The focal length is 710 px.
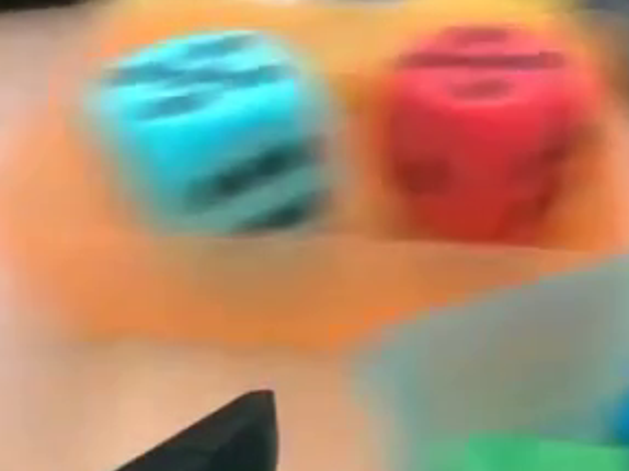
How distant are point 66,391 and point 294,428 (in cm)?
9.4

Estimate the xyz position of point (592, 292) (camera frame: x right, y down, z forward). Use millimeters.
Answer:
(92, 18, 223)

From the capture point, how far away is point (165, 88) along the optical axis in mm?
303

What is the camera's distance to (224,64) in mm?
313

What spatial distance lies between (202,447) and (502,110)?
217 mm

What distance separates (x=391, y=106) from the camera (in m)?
0.303

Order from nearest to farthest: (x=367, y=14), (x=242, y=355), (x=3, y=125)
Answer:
(x=242, y=355) → (x=367, y=14) → (x=3, y=125)

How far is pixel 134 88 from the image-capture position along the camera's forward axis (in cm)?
30.6

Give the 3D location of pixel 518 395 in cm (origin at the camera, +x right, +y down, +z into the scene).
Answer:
(7.2, 5.7, 24.2)

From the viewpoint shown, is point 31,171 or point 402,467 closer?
point 402,467

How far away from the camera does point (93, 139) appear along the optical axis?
357mm

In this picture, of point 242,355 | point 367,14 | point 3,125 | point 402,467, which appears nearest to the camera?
point 402,467

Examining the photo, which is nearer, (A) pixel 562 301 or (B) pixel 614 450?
(B) pixel 614 450

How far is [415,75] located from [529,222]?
0.079m

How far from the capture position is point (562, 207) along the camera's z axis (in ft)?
1.037

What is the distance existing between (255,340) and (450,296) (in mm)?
88

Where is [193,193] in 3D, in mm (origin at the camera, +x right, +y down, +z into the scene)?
(-44, -15, 288)

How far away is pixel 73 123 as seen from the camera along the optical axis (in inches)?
13.67

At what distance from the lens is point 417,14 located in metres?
0.377

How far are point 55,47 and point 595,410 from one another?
1.415ft

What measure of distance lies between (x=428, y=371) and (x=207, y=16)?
10.10 inches

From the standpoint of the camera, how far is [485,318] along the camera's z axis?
0.215 metres

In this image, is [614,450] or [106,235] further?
[106,235]
